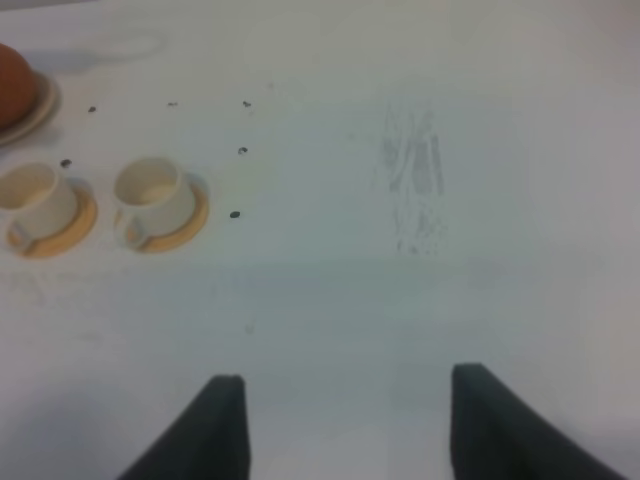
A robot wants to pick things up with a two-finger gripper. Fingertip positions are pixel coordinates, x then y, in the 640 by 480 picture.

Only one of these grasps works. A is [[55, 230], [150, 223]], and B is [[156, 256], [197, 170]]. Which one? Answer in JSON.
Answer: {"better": "B", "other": "finger_hits_object"}

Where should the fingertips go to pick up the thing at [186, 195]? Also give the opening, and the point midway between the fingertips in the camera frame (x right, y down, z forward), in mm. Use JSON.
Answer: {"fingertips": [[108, 233], [206, 189]], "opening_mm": 81, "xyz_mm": [-124, -26, 468]}

